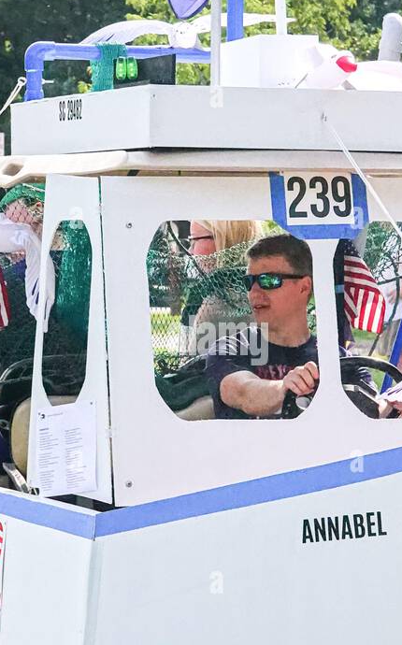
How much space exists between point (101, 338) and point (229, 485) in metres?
1.55

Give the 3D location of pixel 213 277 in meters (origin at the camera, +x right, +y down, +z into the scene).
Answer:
(0.04, -0.15, 12.44)

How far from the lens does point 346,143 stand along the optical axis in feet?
39.2

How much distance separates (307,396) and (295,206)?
1.96ft

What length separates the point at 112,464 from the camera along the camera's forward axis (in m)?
11.4

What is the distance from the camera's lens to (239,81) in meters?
12.9

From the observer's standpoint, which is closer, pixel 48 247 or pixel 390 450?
pixel 390 450

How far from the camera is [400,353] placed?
14.2m

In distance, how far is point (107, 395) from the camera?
1149 cm

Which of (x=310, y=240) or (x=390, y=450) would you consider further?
(x=310, y=240)

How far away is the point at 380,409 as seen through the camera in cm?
1224

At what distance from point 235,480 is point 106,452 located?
1.75 feet

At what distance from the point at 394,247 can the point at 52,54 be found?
6.74ft

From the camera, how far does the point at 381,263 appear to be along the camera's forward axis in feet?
42.9

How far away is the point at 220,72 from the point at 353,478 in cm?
300

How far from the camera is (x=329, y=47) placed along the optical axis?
41.6 feet

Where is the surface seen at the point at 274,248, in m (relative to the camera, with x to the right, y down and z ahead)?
(0.23, -0.24, 12.28)

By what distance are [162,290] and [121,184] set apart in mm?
566

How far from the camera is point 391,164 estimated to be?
12085 millimetres

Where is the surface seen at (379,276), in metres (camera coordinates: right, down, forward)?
(0.60, -0.16, 13.06)
